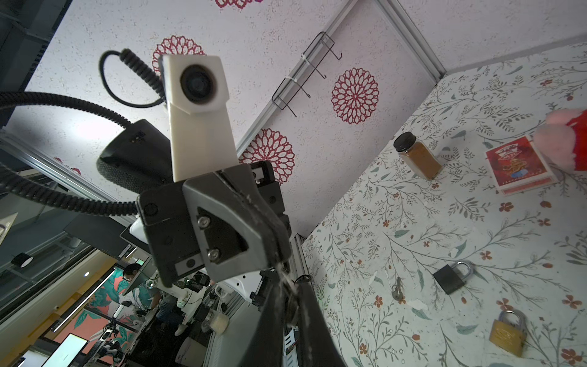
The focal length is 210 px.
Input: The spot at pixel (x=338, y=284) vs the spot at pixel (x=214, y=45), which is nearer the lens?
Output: spot at pixel (x=338, y=284)
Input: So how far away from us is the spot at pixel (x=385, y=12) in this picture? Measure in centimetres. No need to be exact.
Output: 64
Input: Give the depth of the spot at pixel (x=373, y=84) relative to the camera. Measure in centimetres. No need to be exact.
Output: 71
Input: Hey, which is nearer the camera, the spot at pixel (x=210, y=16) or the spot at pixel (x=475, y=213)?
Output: spot at pixel (x=475, y=213)
